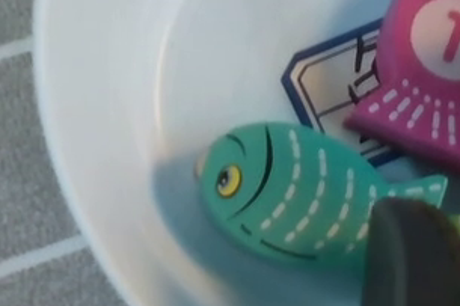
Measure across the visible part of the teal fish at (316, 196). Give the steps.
Actual size ≈ 2.1 cm
Edges: (292, 264), (337, 141)
Size in the image = √((337 - 292)² + (264 - 141)²) = 131 px
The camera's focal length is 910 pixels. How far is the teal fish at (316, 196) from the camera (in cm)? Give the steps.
Depth = focal length · actual size / size in the image = 910 · 2.1 / 131 = 14.6 cm
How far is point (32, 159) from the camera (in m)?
0.165
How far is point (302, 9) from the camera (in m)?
0.171
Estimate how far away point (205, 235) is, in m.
0.157
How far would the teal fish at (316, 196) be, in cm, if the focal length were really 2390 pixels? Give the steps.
Depth = focal length · actual size / size in the image = 2390 · 2.1 / 131 = 38.3 cm
